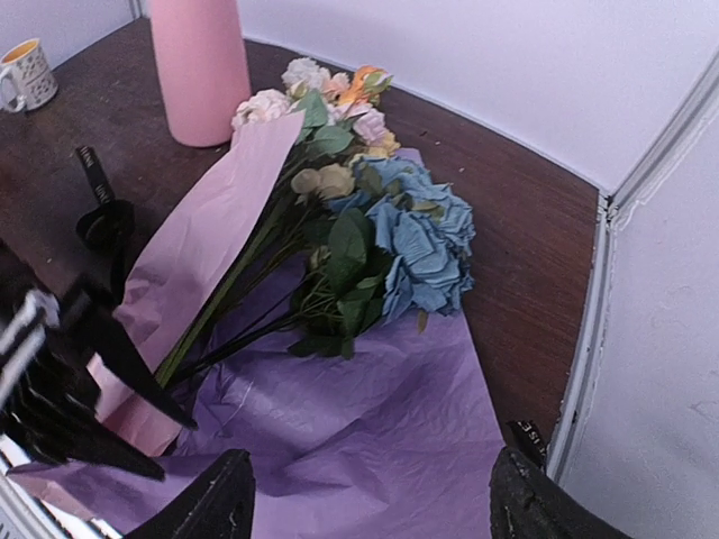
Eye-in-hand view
Hey, the gripper's getting a bit close to the vase — which way should it scoot sideways to line up?
=> left
Relative to the pink tissue wrap at (206, 253), how far left/right, up/down and forward/back is the vase at (200, 56), using the camera's directions? Give it in m. No need to be exact. Positive means left and up and forward.
=> [0.07, 0.22, 0.10]
